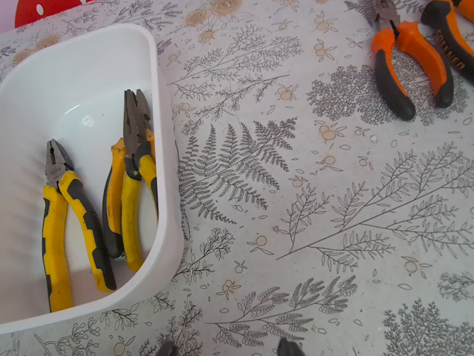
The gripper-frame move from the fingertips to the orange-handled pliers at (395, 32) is 14.4 cm right, 9.3 cm up and 22.5 cm forward.
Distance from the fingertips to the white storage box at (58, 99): 31.2 cm.
